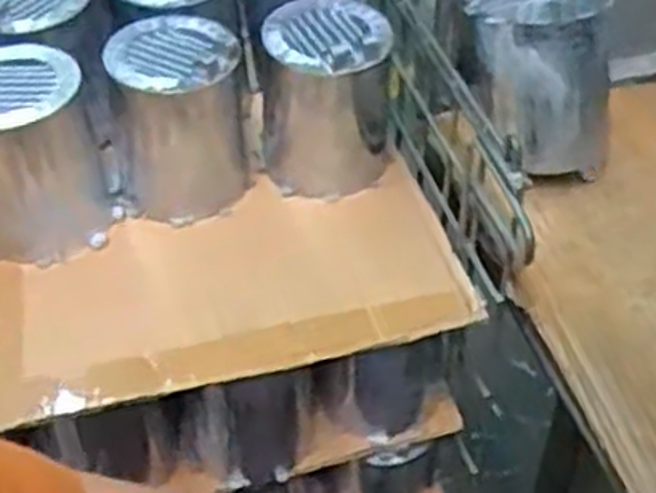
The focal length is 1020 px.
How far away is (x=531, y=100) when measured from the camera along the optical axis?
2.183 feet

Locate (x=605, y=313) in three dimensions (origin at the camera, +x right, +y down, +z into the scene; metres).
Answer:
(0.170, 0.041, 0.619)

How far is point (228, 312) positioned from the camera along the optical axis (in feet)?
2.155

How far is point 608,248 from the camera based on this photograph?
0.665 meters

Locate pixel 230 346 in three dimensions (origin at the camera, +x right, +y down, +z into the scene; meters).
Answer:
(-0.059, 0.060, 0.633)

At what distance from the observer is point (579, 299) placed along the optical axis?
2.048ft

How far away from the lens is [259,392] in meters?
0.687

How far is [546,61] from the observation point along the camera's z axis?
0.649 m

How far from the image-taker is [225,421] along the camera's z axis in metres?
0.684

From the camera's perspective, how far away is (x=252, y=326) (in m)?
0.650

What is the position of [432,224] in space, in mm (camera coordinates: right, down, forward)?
(73, -16, 702)

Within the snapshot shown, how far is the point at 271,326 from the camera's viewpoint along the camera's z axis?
650 mm
